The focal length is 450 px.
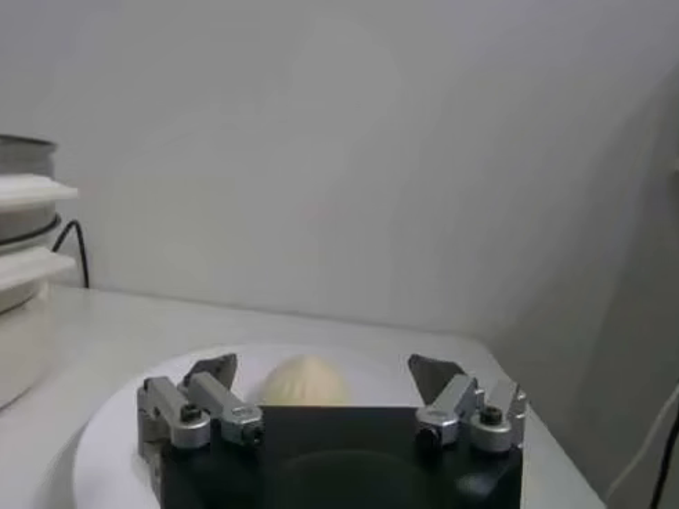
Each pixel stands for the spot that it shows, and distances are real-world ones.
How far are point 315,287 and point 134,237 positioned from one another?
0.269 metres

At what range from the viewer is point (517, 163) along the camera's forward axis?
594 mm

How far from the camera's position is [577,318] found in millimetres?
640

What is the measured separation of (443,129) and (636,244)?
0.294m

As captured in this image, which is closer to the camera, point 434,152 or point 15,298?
point 15,298

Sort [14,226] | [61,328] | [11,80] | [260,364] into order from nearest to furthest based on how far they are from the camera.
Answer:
[14,226] → [260,364] → [61,328] → [11,80]

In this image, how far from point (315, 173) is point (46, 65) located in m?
0.392

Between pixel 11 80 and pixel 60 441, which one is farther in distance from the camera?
pixel 11 80

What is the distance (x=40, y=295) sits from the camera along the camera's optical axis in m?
0.380

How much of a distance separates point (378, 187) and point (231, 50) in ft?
0.850

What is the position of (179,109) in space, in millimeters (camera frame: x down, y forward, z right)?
(-193, 589, -215)

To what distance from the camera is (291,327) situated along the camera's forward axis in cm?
62.0

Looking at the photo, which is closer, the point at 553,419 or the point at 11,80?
the point at 11,80

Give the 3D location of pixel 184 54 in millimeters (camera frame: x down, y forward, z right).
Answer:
(-260, 573, -202)

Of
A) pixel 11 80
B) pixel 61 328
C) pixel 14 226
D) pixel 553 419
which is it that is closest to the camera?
pixel 14 226

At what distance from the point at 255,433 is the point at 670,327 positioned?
68.4 centimetres

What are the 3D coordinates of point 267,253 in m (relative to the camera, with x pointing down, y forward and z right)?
(-0.001, 0.629, -0.102)

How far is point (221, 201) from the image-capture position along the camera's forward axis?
61.5cm

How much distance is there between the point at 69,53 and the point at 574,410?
2.802 ft

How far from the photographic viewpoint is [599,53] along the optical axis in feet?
1.849

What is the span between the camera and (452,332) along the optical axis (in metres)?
0.650

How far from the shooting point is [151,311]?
594 mm

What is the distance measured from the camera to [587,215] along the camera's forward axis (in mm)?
608
